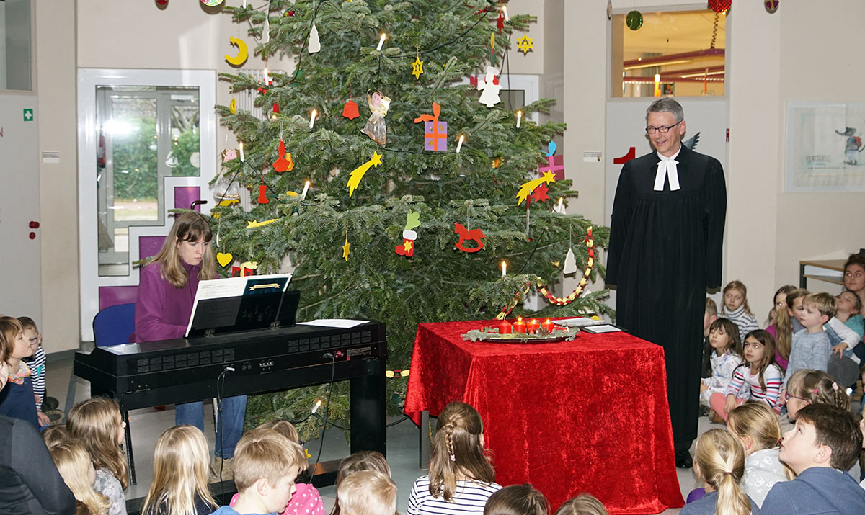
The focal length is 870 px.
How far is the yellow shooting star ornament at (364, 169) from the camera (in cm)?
493.0
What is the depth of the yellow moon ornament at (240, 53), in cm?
534.8
